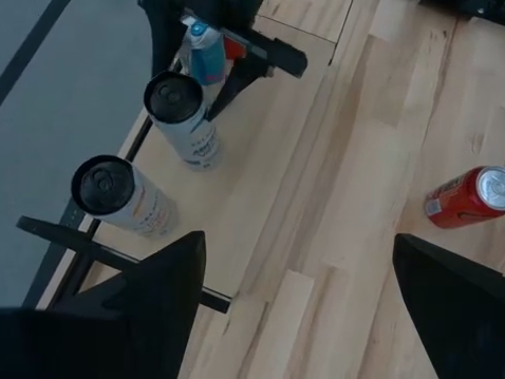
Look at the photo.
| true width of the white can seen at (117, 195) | 5.5 cm |
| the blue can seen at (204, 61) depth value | 38.8 cm |
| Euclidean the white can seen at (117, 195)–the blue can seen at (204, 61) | 18.8 cm |
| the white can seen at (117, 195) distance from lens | 29.0 cm |
